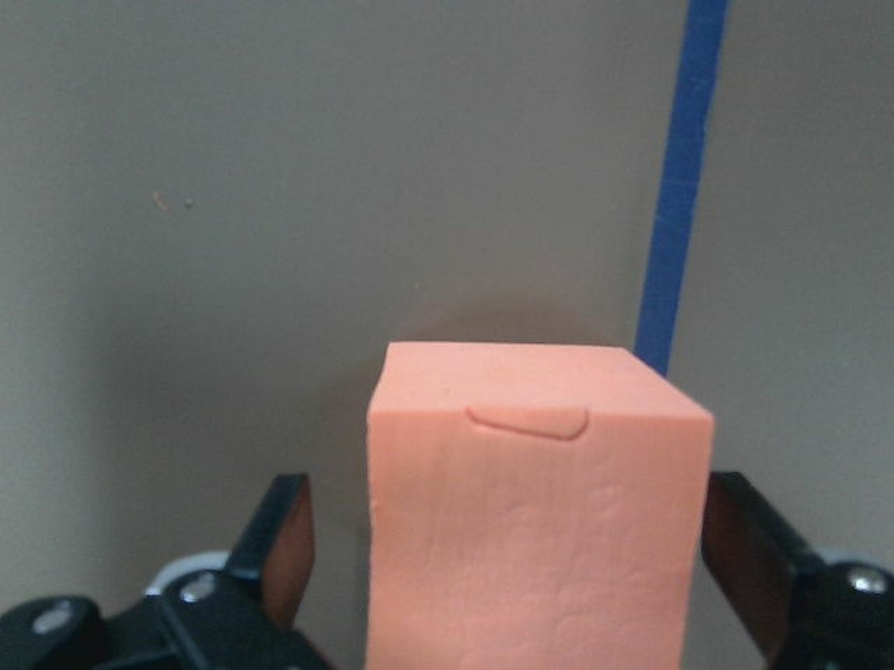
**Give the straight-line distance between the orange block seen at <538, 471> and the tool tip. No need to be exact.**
About 5 cm from the orange block seen at <538, 471>.

